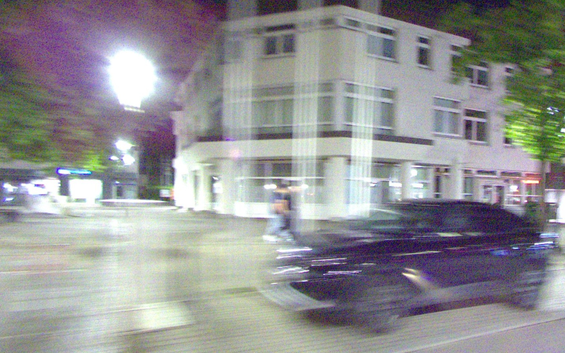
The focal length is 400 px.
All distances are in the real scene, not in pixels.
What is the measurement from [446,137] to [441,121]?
1045mm

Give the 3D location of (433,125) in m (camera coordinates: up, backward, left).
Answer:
(3.09, -24.65, -9.44)

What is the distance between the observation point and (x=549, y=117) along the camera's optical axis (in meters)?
9.46

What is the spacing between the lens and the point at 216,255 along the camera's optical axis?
10200mm

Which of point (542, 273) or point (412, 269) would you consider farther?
point (542, 273)

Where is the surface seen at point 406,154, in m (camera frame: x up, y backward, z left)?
(1.22, -22.08, -6.91)

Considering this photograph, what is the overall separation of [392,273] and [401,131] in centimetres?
1938

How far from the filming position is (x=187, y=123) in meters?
33.7

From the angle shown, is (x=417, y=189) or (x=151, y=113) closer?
(x=151, y=113)

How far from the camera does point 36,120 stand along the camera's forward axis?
14774 mm

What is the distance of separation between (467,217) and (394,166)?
19.8 m

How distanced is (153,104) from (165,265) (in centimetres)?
1275

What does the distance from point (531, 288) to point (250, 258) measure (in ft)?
19.5

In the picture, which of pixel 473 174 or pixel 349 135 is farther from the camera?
pixel 473 174

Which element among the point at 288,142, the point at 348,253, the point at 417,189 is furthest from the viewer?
the point at 417,189

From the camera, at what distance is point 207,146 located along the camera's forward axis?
2322cm

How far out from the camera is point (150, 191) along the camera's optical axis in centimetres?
5068

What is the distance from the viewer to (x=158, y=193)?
50.2 metres

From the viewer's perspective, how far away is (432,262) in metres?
4.72

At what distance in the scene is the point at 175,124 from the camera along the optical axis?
41476mm

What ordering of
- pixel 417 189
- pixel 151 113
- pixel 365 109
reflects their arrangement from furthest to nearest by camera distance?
pixel 417 189, pixel 151 113, pixel 365 109

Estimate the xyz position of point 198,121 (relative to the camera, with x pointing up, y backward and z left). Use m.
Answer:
(3.72, -29.71, 5.91)

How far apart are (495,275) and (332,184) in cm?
1642
